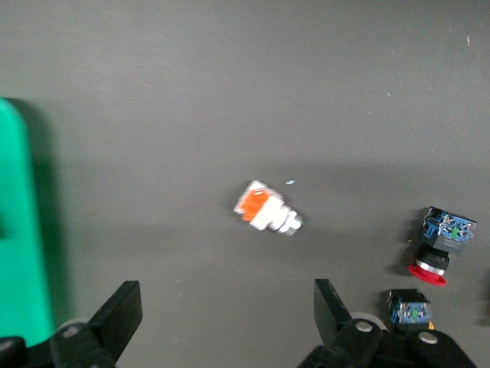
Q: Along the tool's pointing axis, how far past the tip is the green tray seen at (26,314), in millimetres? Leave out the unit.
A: 192
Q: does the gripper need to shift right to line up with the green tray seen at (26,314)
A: nope
